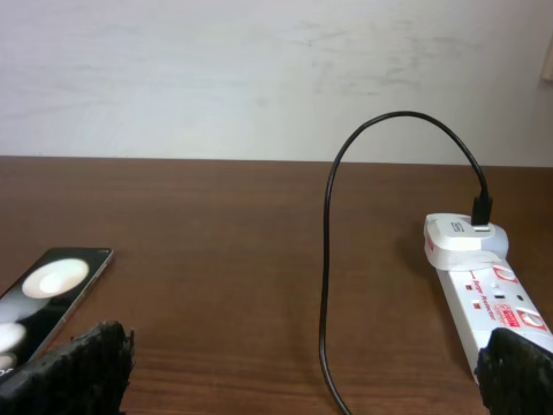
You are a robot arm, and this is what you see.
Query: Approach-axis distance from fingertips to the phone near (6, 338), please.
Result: 15.4 centimeters.
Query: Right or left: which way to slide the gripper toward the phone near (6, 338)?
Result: Left.
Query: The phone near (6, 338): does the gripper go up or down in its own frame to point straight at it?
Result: Down.
